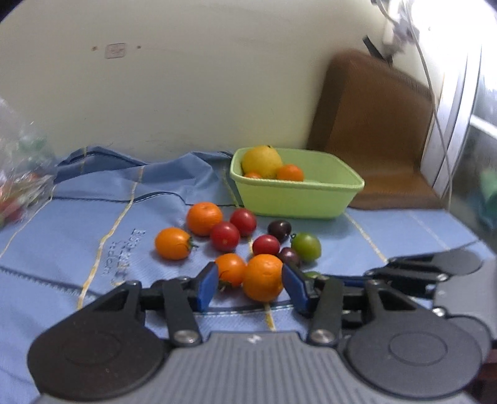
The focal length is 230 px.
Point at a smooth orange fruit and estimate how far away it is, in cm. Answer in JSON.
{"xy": [263, 284], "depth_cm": 16.5}
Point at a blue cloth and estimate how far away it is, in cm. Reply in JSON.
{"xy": [64, 220], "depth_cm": 21.9}
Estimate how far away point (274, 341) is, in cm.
5.7
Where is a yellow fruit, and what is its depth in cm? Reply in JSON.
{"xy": [263, 160], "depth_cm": 33.9}
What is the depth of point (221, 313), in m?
0.16
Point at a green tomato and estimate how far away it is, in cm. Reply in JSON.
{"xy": [306, 244], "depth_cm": 21.5}
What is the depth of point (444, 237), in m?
0.30
